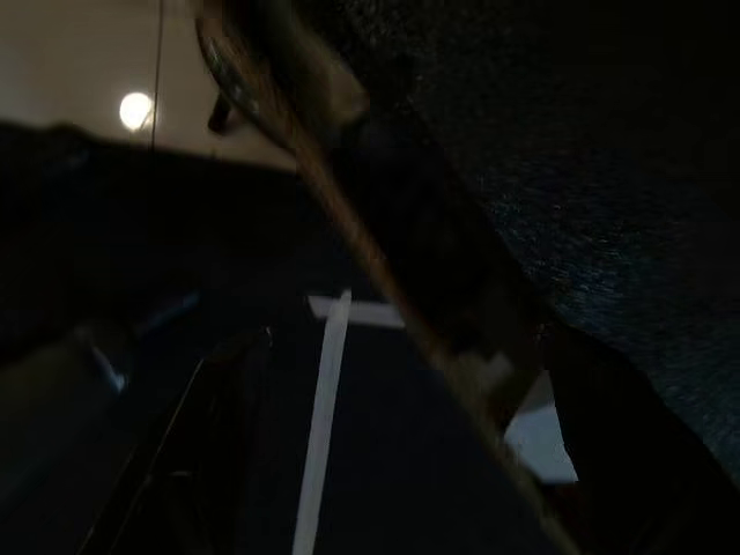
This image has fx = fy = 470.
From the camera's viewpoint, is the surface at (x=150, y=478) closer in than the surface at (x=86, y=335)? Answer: yes
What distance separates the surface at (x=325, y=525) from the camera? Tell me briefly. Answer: Measured from the camera, the surface at (x=325, y=525) is 78.6 centimeters away.
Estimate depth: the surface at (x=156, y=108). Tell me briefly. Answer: The range from the camera to the surface at (x=156, y=108) is 69.3 centimeters.
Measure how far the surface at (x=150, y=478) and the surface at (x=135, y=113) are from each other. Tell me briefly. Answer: Between the surface at (x=150, y=478) and the surface at (x=135, y=113), the distance is 74.7 centimeters.
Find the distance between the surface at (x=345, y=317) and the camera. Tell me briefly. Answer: The camera is separated from the surface at (x=345, y=317) by 72.9 centimeters.
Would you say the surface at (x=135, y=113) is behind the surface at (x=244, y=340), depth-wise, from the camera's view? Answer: yes
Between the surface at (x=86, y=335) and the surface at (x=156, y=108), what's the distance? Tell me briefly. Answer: Between the surface at (x=86, y=335) and the surface at (x=156, y=108), the distance is 43.9 centimeters.
